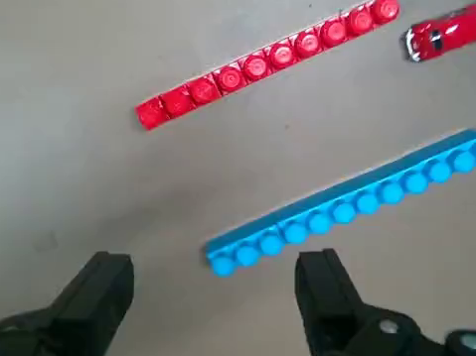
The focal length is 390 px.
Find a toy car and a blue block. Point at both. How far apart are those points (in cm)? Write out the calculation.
Toy car: at (470, 25), depth ≈ 44.1 cm
Blue block: at (262, 238), depth ≈ 45.9 cm
Difference in the image plane ≈ 34.7 cm
Depth difference = 45.9 − 44.1 = 1.8 cm
Total distance = √(difference in the image plane² + depth difference²) = √(34.7² + 1.8²) = 34.7 cm
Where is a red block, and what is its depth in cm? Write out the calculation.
Location: (152, 114)
Edge pixels: (145, 101), (157, 125)
Apparent size = √((157 − 145)² + (125 − 101)²) = 27 px
Physical size ≈ 3.0 cm
Distance from the camera = focal length × physical size / apparent size = 390 × 3.0 / 27 = 43.3 cm
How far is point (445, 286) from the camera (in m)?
0.546
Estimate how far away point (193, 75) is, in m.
0.465
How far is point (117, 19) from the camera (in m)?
0.446
